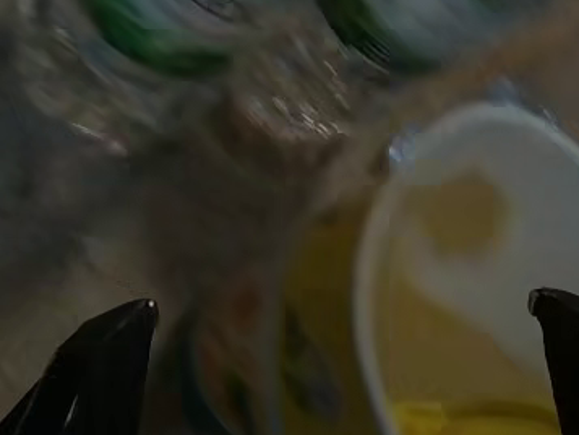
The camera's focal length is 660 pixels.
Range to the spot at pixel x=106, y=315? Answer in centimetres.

around 10.0cm

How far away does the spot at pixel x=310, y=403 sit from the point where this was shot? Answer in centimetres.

around 12.0cm

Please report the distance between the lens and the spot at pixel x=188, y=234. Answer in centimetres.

around 21.0cm

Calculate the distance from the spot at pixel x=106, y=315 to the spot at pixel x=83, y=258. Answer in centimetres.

around 9.4cm

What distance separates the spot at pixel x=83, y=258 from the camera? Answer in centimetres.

around 18.8cm

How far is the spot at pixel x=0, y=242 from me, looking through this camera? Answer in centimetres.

around 17.5cm

